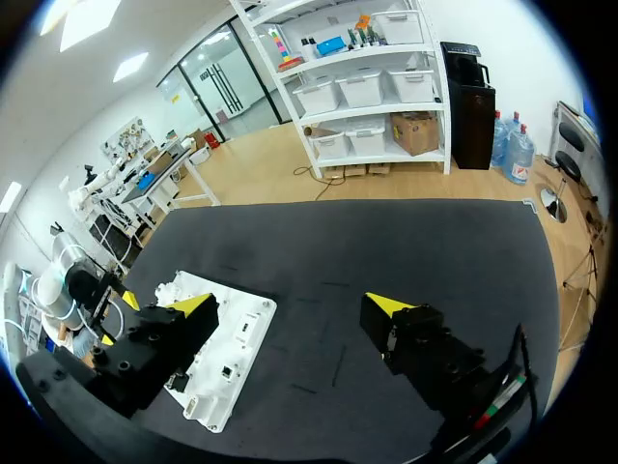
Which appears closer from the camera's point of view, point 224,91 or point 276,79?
point 276,79

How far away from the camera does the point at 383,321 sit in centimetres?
8.4

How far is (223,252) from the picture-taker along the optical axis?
0.437 m

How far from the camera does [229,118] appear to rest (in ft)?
10.450

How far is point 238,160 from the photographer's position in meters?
2.712

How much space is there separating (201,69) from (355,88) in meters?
3.077

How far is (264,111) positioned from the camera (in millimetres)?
2998

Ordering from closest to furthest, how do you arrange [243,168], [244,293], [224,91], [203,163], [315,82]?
[244,293], [315,82], [243,168], [224,91], [203,163]

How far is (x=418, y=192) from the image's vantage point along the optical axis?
3.908 feet

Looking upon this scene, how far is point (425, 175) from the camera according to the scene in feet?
4.145

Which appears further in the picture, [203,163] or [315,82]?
[203,163]

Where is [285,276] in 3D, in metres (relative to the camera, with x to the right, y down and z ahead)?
(-0.021, 0.083, 0.331)

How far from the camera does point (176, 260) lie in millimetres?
494

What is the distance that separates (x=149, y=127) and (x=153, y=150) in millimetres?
571

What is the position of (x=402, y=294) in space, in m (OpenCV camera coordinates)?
(0.137, 0.089, 0.235)

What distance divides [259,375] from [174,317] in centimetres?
23.5

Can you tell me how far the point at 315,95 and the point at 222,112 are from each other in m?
2.680

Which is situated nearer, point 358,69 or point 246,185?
point 358,69

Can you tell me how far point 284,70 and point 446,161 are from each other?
1.301 metres

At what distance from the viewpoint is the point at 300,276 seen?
321 millimetres

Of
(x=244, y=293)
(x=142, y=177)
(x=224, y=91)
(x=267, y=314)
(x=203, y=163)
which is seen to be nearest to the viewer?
(x=267, y=314)

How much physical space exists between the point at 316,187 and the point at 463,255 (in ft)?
4.873

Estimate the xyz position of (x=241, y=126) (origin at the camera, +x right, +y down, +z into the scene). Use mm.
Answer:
(-1017, -1812, 3279)
